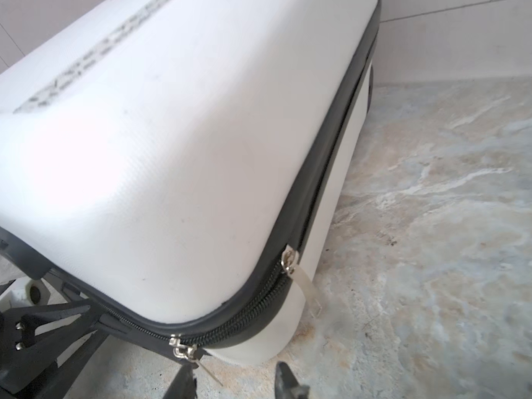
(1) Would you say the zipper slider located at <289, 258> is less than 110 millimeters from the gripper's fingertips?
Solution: Yes.
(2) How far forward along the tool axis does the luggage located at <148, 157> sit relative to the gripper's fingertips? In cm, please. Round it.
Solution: Around 2 centimeters to go.
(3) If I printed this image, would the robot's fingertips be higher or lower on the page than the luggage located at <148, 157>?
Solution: In the image, the robot's fingertips appear lower than the luggage located at <148, 157>.
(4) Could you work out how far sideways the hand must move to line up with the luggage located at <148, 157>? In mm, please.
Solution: Around 24 millimeters left.
